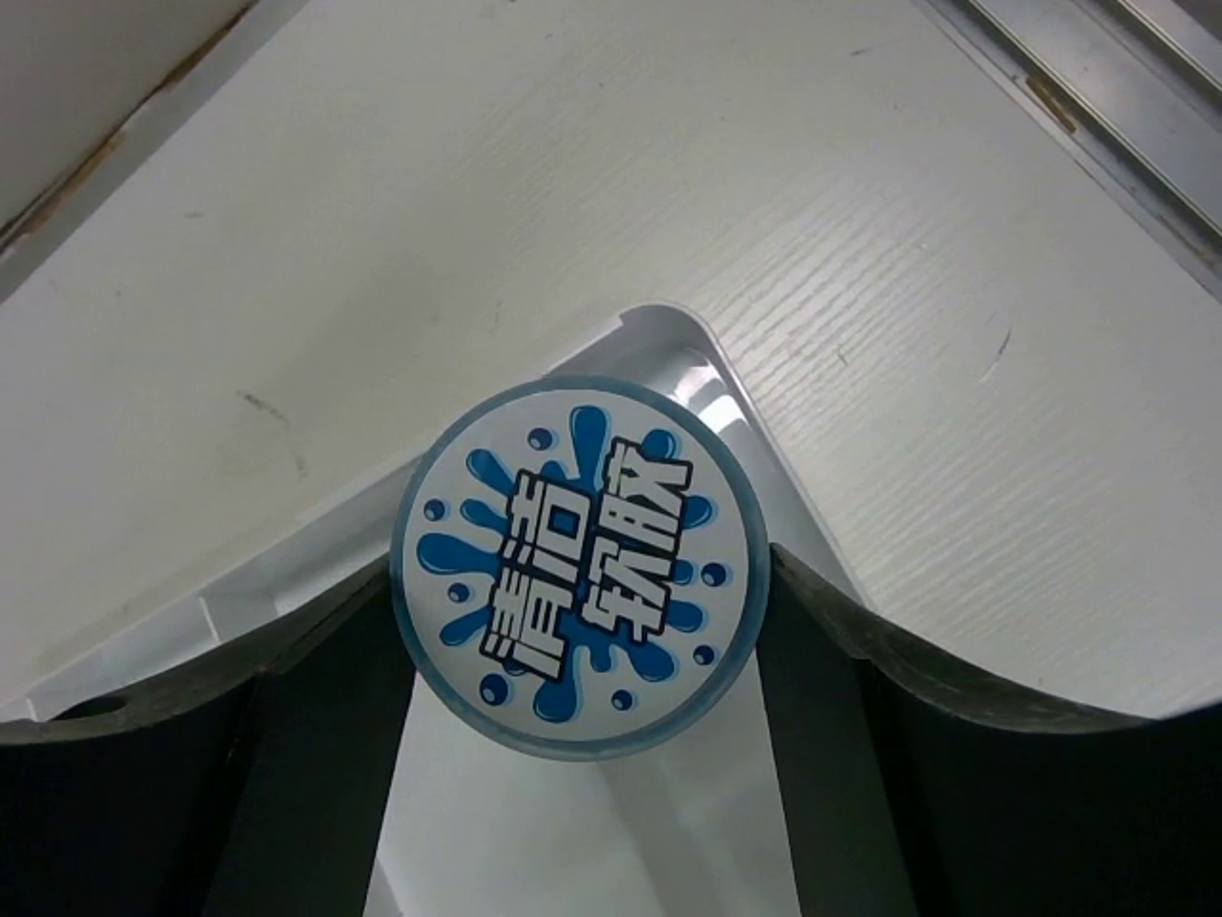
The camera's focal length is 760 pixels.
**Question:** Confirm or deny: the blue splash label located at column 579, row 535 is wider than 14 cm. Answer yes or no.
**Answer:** no

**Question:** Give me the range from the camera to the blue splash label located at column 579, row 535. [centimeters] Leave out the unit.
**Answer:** 12.6

